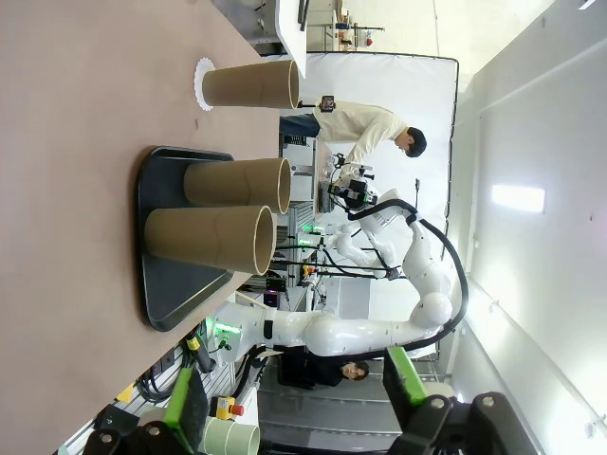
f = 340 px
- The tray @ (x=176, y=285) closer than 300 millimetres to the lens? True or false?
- false
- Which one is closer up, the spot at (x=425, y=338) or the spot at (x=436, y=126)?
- the spot at (x=425, y=338)
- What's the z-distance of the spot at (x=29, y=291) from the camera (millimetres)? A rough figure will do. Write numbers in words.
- two hundred thirty-seven millimetres
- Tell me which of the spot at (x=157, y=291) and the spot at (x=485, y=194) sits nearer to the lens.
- the spot at (x=157, y=291)
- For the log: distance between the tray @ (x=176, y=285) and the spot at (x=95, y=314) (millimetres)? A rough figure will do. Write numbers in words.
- one hundred eighty-six millimetres
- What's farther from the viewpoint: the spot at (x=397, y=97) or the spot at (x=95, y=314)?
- the spot at (x=397, y=97)
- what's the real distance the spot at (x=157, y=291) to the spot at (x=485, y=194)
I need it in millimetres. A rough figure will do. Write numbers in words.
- three thousand seven hundred fourteen millimetres
